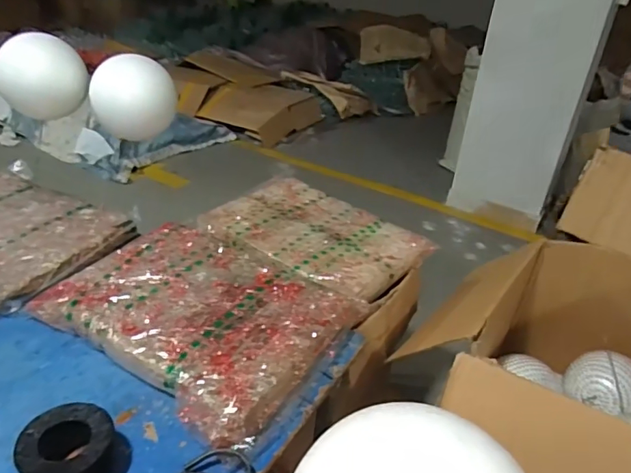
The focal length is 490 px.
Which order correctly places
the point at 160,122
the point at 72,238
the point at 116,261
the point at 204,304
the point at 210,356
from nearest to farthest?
the point at 210,356
the point at 204,304
the point at 116,261
the point at 72,238
the point at 160,122

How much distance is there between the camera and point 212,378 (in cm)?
78.4

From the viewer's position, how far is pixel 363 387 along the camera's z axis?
1159 millimetres

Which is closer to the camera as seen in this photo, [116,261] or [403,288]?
[116,261]

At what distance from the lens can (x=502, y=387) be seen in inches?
34.69

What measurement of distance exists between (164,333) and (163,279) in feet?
0.543

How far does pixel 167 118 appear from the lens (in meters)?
1.315

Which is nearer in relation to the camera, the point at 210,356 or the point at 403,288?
the point at 210,356

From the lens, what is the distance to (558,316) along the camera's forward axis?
152.5cm

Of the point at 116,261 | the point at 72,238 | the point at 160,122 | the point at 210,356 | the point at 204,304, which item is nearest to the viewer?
the point at 210,356

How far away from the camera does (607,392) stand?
1.196m

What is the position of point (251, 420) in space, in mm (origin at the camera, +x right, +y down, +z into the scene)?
(-97, 279, 744)

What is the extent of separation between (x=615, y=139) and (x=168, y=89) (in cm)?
171.0

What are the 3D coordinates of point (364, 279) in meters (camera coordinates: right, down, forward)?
(0.110, 0.099, 1.117)

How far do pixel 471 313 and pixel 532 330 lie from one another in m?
0.578

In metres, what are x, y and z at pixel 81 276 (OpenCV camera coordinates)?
(-0.480, 0.082, 1.012)

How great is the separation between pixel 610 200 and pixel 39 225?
148.0cm

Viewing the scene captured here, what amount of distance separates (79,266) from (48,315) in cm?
16.8

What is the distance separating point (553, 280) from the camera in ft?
4.902

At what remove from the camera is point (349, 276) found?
1.125m

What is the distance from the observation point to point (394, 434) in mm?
353

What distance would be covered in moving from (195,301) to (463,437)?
69.5cm

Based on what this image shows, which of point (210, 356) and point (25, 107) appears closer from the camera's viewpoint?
point (210, 356)
